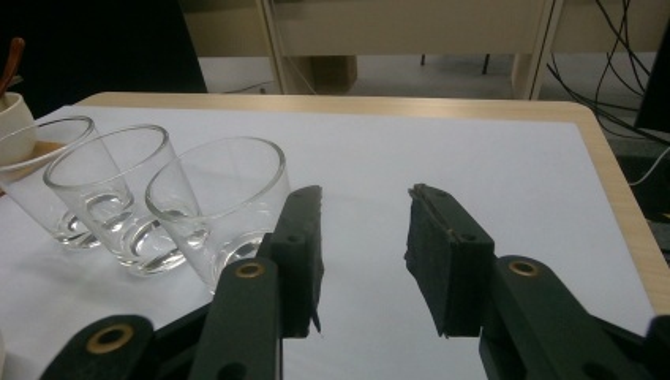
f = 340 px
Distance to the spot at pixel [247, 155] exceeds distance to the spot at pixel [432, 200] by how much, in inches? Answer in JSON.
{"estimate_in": 4.6}
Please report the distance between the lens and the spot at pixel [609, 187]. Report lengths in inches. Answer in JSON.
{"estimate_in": 11.1}
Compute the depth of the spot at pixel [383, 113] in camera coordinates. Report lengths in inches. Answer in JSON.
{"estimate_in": 17.2}
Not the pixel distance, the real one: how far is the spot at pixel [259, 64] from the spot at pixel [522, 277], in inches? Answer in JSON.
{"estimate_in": 114.3}
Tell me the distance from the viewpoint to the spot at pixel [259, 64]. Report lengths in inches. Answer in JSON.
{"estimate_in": 106.8}
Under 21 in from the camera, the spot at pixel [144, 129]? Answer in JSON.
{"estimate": true}
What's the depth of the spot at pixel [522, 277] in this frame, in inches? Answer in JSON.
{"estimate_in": 2.6}
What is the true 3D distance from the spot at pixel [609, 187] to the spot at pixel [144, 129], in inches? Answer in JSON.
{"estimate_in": 14.4}
